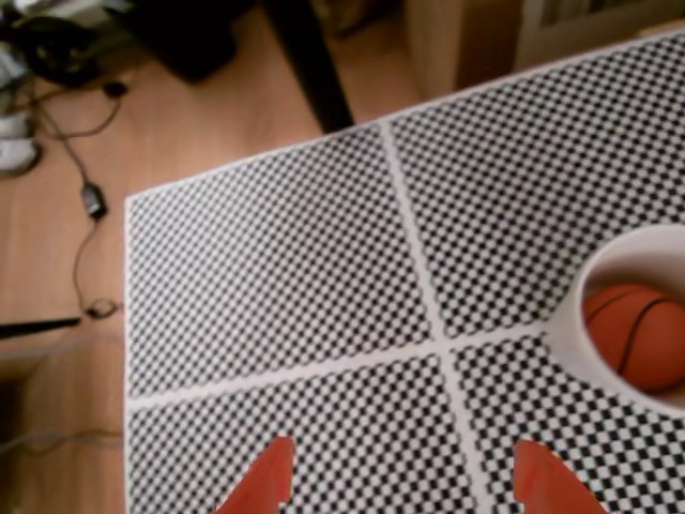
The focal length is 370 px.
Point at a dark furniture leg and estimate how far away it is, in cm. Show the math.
Position in the image: (310, 63)
Edges: (293, 69), (329, 52)
Size in pixels = √((329 − 293)² + (69 − 52)²) = 40 px
True size ≈ 3.1 cm
Depth = focal length × true size ÷ size in pixels = 370 × 3.1 ÷ 40 = 28.7 cm
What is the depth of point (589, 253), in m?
0.273
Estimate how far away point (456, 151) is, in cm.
31.4
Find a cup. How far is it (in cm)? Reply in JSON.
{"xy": [576, 347], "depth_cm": 19.2}
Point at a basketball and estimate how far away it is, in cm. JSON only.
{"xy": [641, 335], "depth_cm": 19.3}
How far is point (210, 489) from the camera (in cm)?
29.4
